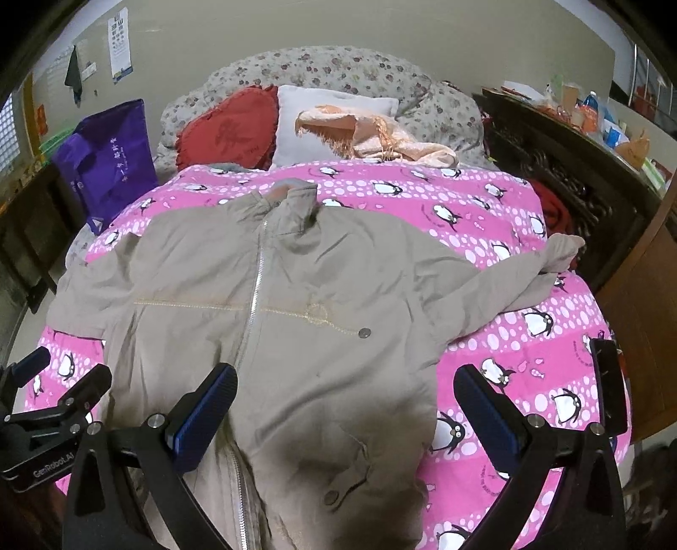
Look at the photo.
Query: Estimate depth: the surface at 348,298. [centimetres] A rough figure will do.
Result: Looks like 32 cm.
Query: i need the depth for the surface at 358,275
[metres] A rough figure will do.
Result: Estimated at 0.32 m.
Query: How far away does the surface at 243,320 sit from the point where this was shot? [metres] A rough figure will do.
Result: I'd estimate 0.31 m.
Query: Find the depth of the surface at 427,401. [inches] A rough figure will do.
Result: Its depth is about 10 in.
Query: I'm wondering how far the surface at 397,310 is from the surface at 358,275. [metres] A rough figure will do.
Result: They're about 0.07 m apart.
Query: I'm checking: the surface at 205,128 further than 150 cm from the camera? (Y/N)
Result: N
